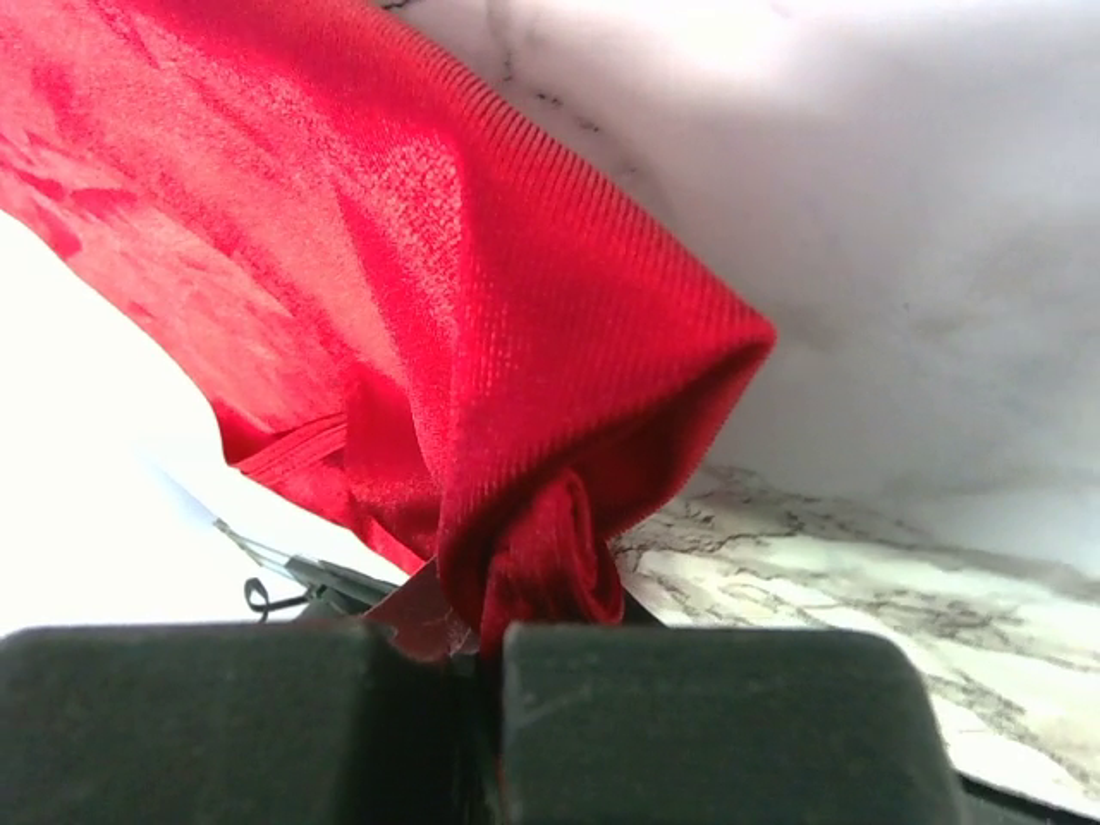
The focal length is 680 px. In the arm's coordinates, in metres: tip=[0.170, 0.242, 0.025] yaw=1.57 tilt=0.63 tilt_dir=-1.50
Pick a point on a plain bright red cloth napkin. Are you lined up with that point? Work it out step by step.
Plain bright red cloth napkin: at (372, 258)
Spot straight below the gripper: (562, 462)
Error right in the picture ≈ -0.027 m
Error up in the picture ≈ 0.058 m
Picture right, in the arm's axes = (cos(yaw), sin(yaw)) = (cos(1.57), sin(1.57)) = (0.001, 1.000)
Picture up, in the arm's axes = (-sin(yaw), cos(yaw)) = (-1.000, 0.001)
Move = error right · picture right + error up · picture up = -0.027 · (0.001, 1.000) + 0.058 · (-1.000, 0.001) = (-0.058, -0.027) m
Target = tip + move = (0.170, 0.242) + (-0.058, -0.027) = (0.112, 0.215) m
Length of the move = √((-0.058)² + (-0.027)²) = 0.064 m
Lined up (within 0.02 m)? 0.064 ≥ 0.02, so no
